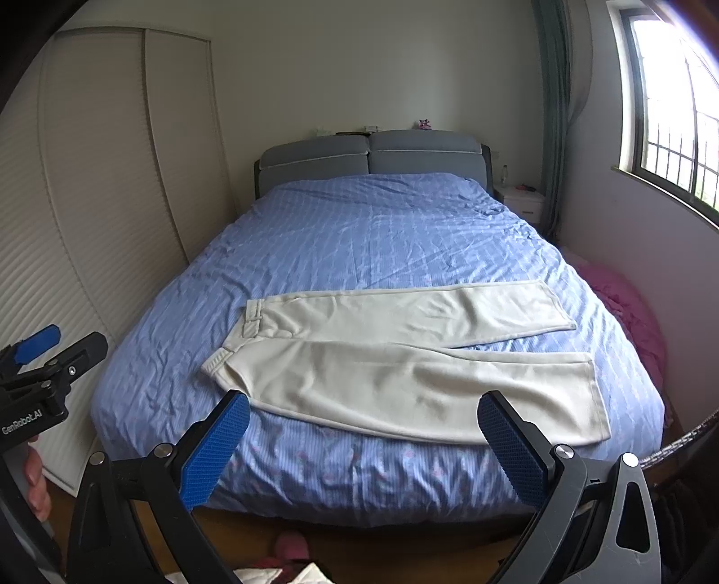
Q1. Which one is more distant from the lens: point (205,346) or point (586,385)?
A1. Point (205,346).

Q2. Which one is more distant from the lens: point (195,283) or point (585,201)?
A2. Point (585,201).

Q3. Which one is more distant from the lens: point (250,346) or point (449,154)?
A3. Point (449,154).

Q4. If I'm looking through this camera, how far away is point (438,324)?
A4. 68.3 centimeters.

